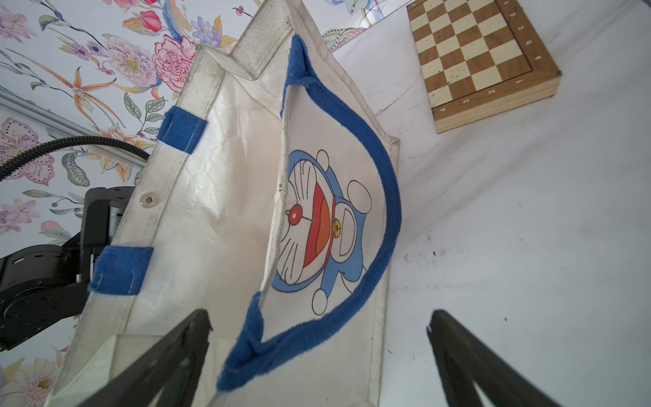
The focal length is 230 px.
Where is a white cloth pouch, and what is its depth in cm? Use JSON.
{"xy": [263, 212], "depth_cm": 32.6}
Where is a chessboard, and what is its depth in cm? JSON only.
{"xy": [489, 68], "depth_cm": 27.8}
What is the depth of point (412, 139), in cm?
33.5
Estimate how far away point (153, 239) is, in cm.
22.3
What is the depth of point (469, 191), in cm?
27.1
